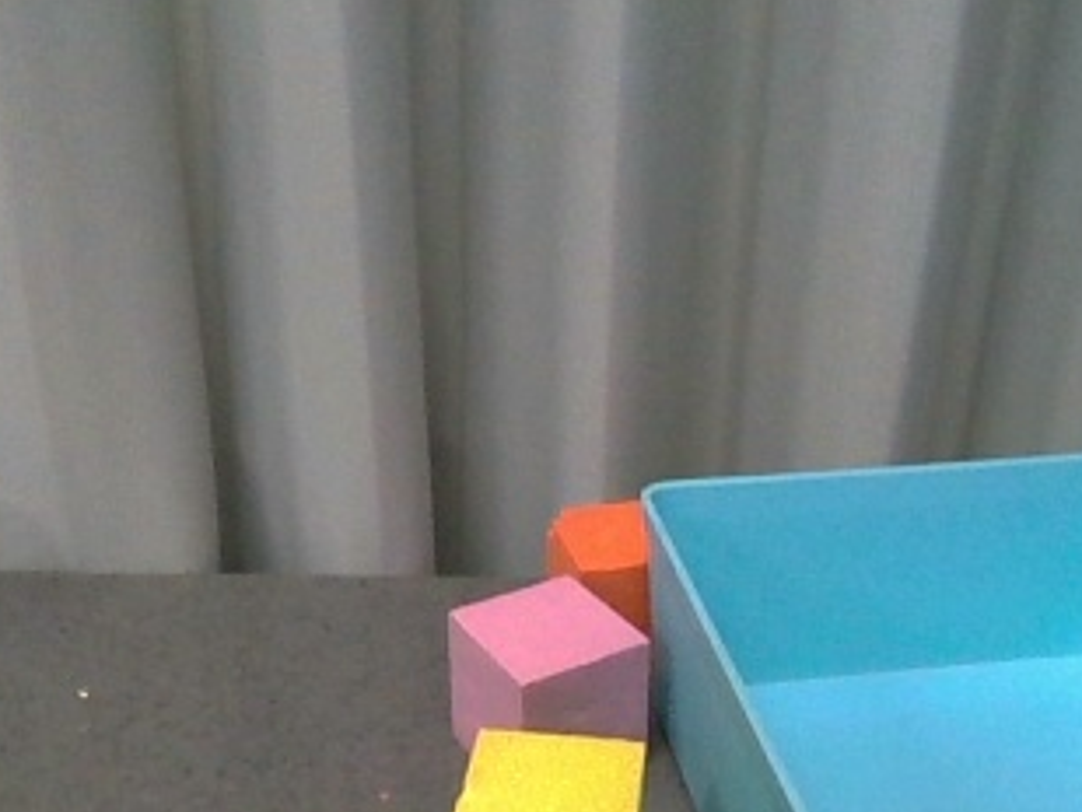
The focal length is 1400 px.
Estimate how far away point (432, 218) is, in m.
0.661
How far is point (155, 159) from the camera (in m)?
0.628
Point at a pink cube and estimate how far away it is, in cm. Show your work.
Location: (551, 659)
Opposite edges: (449, 663), (649, 655)
Size in the image = √((649 - 449)² + (663 - 655)²) = 200 px
Actual size ≈ 8.0 cm
Distance = focal length · actual size / size in the image = 1400 · 8.0 / 200 = 56.0 cm
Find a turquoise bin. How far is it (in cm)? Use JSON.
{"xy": [1003, 712], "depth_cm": 60.4}
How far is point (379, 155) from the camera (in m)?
0.613
